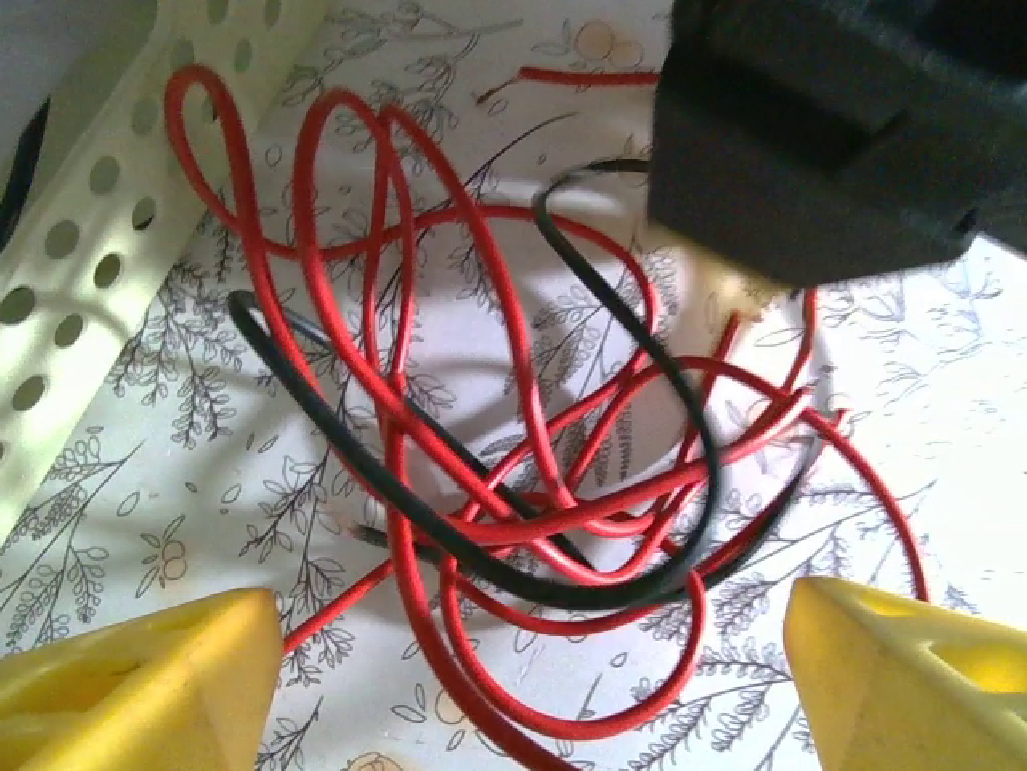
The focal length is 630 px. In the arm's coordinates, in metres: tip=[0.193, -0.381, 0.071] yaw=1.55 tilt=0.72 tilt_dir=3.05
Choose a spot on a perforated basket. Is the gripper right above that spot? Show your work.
Perforated basket: pixel (82, 241)
Where the gripper would land: (518, 595)
Error right in the picture ~ -0.084 m
Error up in the picture ~ 0.069 m
Picture right, in the arm's axes = (cos(yaw), sin(yaw)) = (cos(1.55), sin(1.55)) = (0.021, 1.000)
Picture up, in the arm's axes = (-sin(yaw), cos(yaw)) = (-1.000, 0.021)
Move = error right * picture right + error up * picture up = -0.084 * (0.021, 1.000) + 0.069 * (-1.000, 0.021) = (-0.071, -0.083) m
Target = tip + move = (0.193, -0.381) + (-0.071, -0.083) = (0.122, -0.464) m
Length of the move = sqrt((-0.071)**2 + (-0.083)**2) = 0.109 m
Lined up (within 0.02 m)? 0.109 >= 0.02, so no
